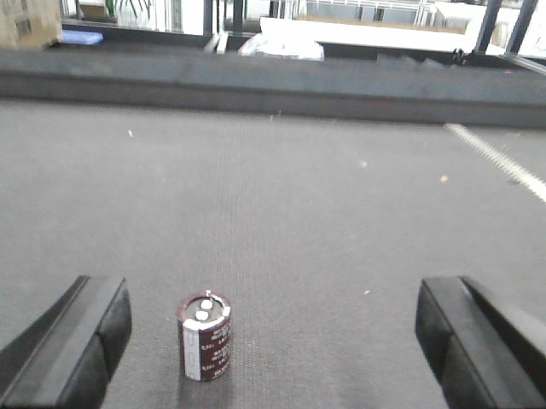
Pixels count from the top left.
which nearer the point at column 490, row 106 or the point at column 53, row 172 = the point at column 53, row 172
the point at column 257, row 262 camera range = 350 mm
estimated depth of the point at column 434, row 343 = 100 mm
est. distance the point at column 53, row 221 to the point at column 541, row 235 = 470 mm
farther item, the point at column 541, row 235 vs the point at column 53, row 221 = the point at column 541, row 235
